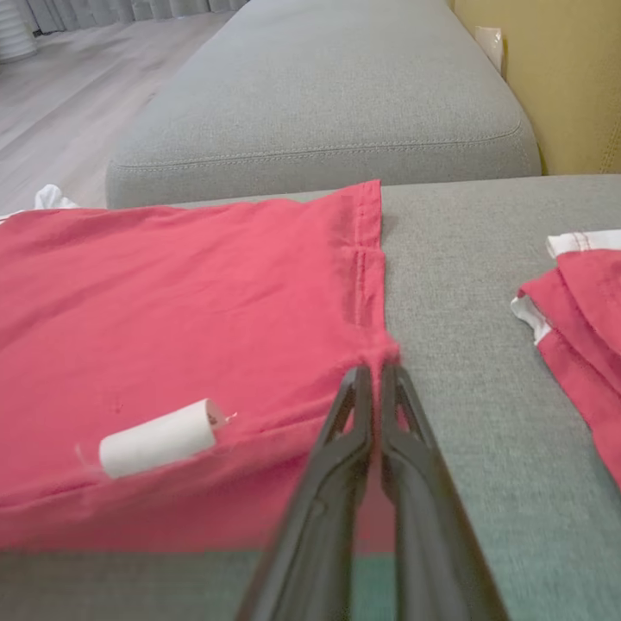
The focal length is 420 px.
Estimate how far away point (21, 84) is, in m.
2.086
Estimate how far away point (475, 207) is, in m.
0.309
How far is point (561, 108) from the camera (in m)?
0.494
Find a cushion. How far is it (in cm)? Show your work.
Pixel: (337, 93)
Edges: (147, 107), (500, 79)
Apparent size = √((500 − 147)² + (107 − 79)²) = 354 px
Real size ≈ 48.8 cm
Depth = focal length × real size ÷ apparent size = 420 × 48.8 ÷ 354 = 57.9 cm
